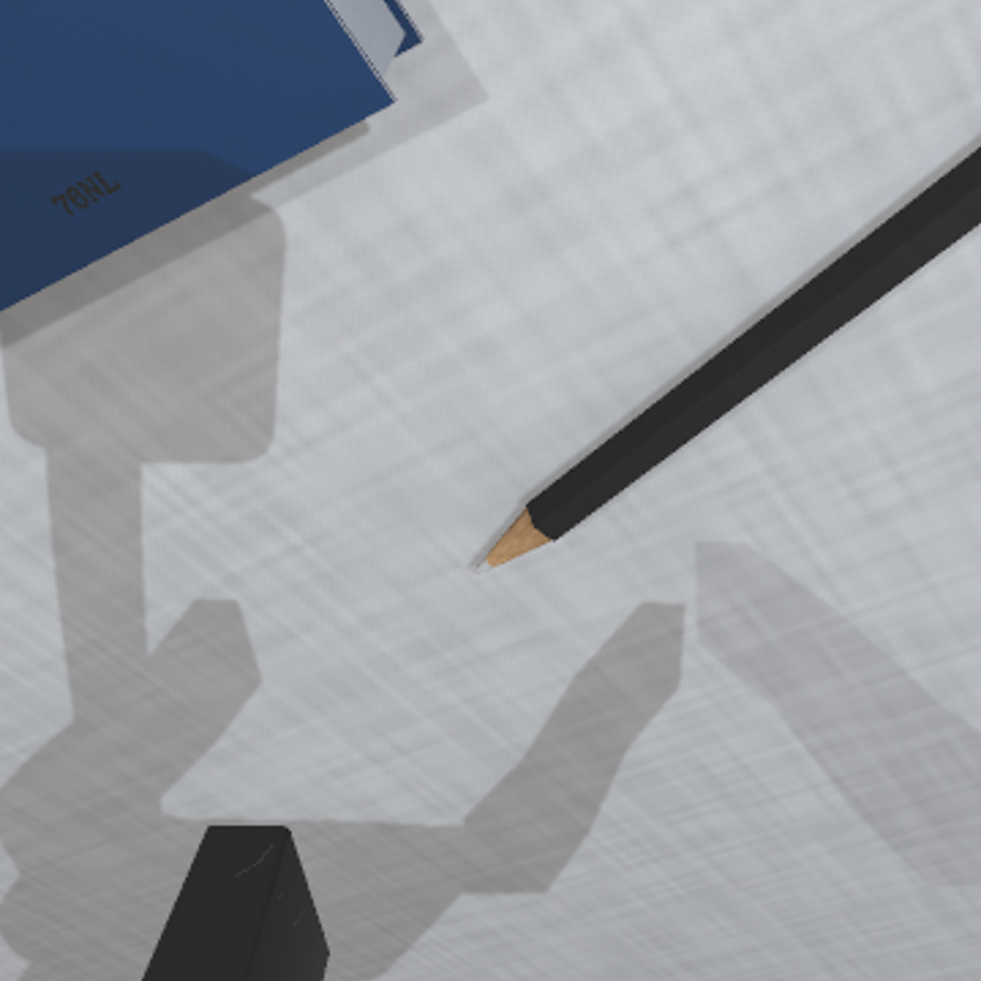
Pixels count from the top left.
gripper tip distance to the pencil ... 10 centimeters
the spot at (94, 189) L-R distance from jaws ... left 8 centimeters
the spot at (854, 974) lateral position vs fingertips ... right 6 centimeters
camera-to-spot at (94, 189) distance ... 16 centimeters
